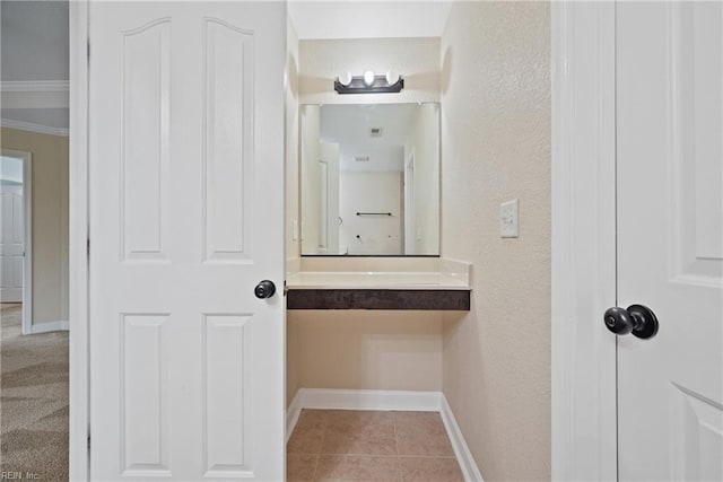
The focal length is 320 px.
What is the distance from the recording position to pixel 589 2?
724mm

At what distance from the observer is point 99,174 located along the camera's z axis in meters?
1.26

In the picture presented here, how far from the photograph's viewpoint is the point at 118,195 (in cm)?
126

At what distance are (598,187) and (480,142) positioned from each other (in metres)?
0.67

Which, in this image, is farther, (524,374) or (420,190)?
(420,190)

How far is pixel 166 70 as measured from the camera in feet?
4.07

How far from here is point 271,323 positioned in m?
1.24

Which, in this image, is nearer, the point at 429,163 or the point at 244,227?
the point at 244,227

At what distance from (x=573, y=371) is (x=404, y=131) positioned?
1.81 meters

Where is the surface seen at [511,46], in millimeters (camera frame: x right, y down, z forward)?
(491, -637, 1034)

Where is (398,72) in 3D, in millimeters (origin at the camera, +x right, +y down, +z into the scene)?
(247, -1134, 2127)

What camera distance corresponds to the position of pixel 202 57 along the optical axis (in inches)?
48.6

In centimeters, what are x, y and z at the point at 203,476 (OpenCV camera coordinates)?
(-62, 93, 125)

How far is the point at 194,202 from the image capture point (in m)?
1.24

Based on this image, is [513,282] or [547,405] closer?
[547,405]

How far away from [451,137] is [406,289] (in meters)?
0.95

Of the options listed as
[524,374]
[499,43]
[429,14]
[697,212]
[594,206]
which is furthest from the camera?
[429,14]

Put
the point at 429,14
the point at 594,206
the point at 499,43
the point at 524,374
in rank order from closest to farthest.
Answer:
1. the point at 594,206
2. the point at 524,374
3. the point at 499,43
4. the point at 429,14

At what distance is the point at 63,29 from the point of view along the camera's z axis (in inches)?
88.4

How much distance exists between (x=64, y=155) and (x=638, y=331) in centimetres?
549

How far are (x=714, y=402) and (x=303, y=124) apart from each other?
2198 mm

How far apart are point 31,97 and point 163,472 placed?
3.90 metres

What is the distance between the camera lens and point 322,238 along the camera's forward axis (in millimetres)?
2189
